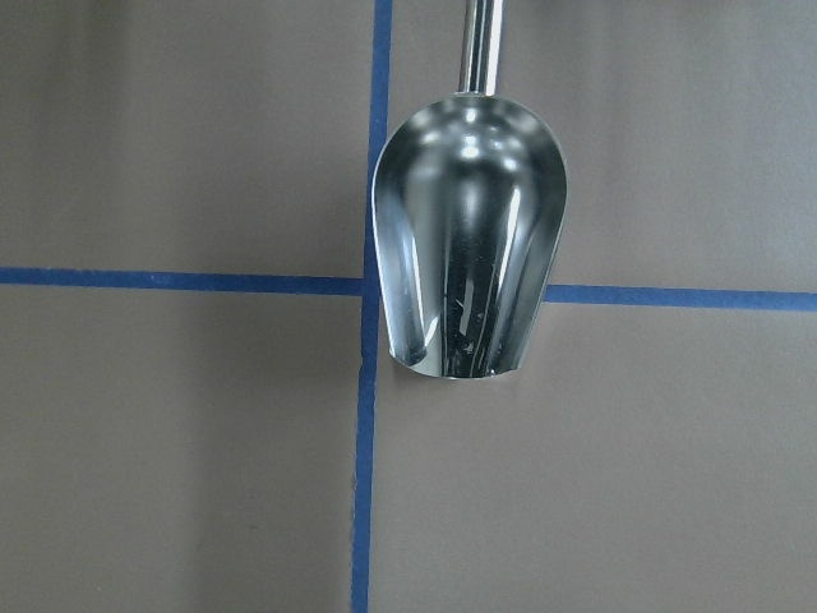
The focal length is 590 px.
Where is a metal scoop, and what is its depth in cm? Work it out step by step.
Location: (470, 244)
Edges: (372, 189), (566, 189)
Size in pixels = 566 − 372 = 194 px
Physical size ≈ 9.7 cm
Distance = focal length × physical size ÷ size in pixels = 590 × 9.7 ÷ 194 = 29.5 cm
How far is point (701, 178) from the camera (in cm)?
32.9
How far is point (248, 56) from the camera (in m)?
0.341
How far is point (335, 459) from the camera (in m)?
0.337
